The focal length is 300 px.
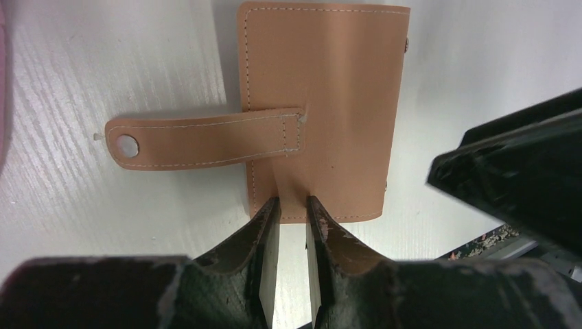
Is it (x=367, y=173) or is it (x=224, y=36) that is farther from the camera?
(x=367, y=173)

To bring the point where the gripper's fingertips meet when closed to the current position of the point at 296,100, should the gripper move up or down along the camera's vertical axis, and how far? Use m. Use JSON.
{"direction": "up", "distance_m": 0.047}

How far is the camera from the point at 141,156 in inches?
4.74

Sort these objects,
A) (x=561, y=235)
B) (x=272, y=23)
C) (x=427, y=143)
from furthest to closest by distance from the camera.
(x=427, y=143) > (x=272, y=23) > (x=561, y=235)

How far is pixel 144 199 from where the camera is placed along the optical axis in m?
0.135

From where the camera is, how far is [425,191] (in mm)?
215

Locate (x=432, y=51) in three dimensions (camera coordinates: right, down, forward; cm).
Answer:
(8.5, -7.0, 18.2)

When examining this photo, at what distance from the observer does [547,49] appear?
0.752 feet

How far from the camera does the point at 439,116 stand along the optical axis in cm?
20.0

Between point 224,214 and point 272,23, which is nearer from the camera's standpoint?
point 272,23

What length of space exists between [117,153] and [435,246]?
232 millimetres

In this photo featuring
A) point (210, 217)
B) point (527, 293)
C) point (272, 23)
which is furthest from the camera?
point (210, 217)

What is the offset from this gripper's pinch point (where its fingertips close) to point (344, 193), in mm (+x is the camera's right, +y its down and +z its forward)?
(27, -4, 4)

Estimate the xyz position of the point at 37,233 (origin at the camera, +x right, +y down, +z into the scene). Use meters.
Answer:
(-0.106, 0.028, 0.121)

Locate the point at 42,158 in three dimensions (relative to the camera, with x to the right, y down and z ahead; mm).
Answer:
(-99, -3, 115)

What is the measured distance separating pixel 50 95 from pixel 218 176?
72 millimetres

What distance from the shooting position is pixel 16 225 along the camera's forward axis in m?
0.117

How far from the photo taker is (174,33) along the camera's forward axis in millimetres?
122

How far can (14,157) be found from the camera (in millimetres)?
111

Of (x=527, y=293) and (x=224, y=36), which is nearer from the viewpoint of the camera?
(x=527, y=293)

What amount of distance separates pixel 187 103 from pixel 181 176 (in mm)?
34

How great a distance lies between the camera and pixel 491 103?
21.9cm

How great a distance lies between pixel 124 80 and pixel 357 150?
0.347ft

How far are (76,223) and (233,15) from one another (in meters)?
0.112

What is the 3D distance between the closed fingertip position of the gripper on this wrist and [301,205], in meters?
0.006

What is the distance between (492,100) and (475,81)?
1.06 inches

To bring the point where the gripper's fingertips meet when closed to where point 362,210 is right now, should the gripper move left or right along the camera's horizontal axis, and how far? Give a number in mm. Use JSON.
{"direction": "right", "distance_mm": 38}
